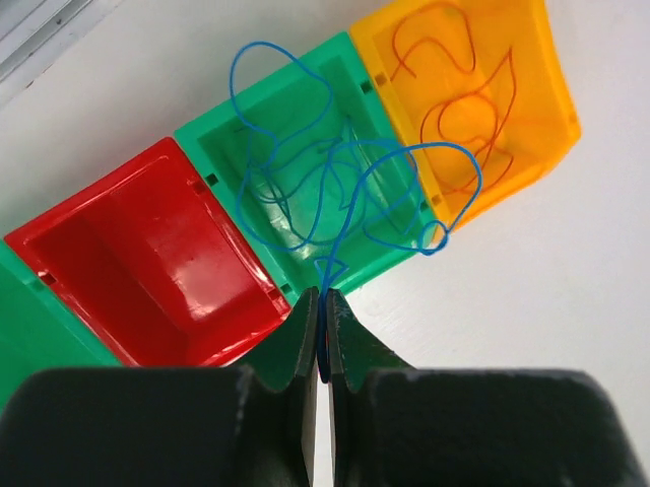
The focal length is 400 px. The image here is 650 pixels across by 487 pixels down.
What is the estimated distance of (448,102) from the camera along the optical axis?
329mm

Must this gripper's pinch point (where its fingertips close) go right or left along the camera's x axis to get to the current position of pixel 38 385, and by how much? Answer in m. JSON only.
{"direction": "left", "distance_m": 0.023}

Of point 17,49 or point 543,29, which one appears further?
point 17,49

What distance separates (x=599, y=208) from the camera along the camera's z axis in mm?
398

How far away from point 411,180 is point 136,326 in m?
0.233

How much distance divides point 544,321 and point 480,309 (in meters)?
0.082

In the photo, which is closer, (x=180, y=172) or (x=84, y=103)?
(x=180, y=172)

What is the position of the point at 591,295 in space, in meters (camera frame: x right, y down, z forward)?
(0.289, 0.050, 0.433)

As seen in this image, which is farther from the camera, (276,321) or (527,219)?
(527,219)

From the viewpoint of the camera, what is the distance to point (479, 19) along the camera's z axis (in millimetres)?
295

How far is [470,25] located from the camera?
307 millimetres

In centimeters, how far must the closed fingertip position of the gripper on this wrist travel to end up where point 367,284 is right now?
23.4

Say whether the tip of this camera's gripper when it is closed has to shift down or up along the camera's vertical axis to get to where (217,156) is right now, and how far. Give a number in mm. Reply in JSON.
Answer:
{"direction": "up", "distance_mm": 81}

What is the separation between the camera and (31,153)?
29.5 cm

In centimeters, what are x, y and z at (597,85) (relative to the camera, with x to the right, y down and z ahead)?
(24.3, -14.8, 35.5)

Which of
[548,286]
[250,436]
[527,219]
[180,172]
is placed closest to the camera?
[250,436]

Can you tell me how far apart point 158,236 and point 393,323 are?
0.233m

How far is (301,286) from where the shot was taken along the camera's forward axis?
305 mm

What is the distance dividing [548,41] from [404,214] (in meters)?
0.149

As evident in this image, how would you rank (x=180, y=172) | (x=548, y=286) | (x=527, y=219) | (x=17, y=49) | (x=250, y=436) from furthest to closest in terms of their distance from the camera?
(x=548, y=286)
(x=527, y=219)
(x=17, y=49)
(x=180, y=172)
(x=250, y=436)

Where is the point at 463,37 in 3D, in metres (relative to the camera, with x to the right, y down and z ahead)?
(0.108, -0.169, 0.314)

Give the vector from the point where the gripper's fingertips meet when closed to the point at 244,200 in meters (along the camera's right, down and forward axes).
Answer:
(-0.056, -0.051, 0.127)

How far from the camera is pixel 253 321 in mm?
337

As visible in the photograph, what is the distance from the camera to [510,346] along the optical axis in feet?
1.431

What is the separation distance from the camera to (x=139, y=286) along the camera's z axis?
336 millimetres

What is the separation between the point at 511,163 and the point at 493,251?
0.096 meters

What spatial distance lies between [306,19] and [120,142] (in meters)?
0.169
